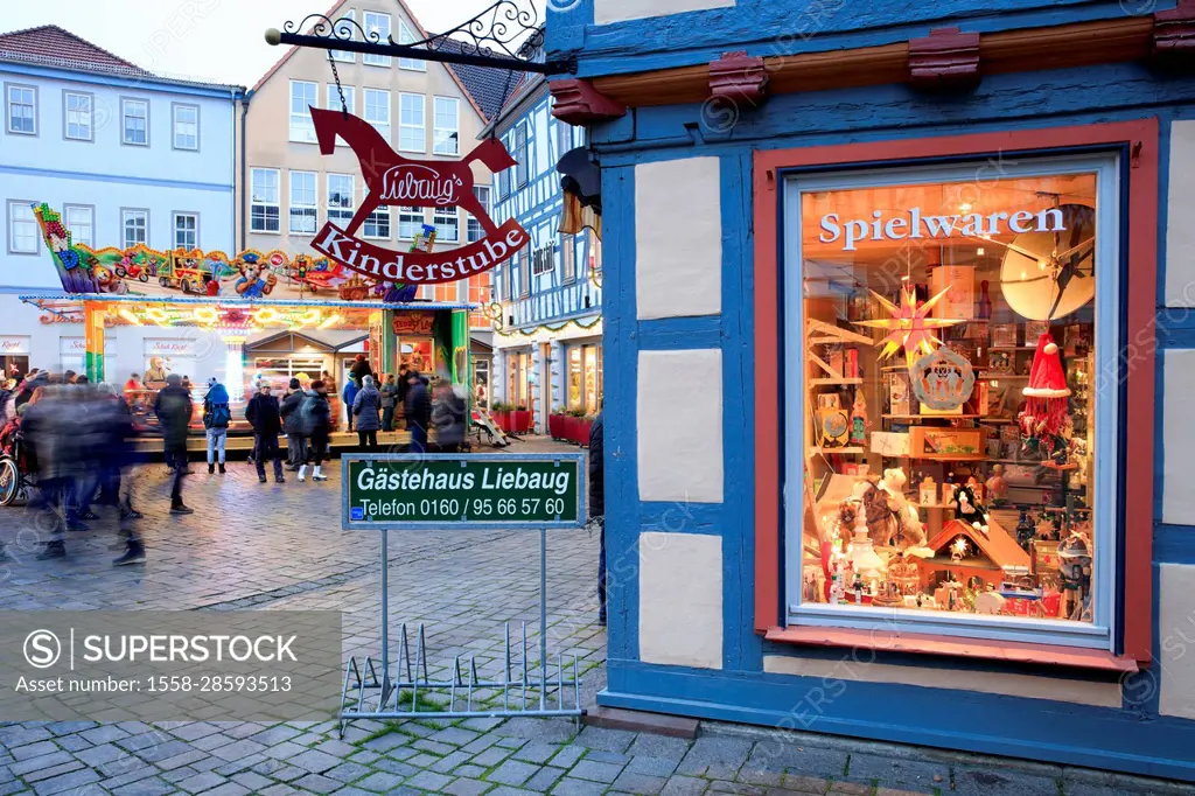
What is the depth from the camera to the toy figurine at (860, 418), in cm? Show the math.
Edge pixels: (861, 389), (859, 445)
True size across the line of sight ≈ 31.8 cm
Size in pixels = √((861 − 859)² + (445 − 389)²) = 56 px
Focal length ≈ 830 px
Distance from the camera = focal length × true size ÷ size in pixels = 830 × 31.8 ÷ 56 = 471.3 cm
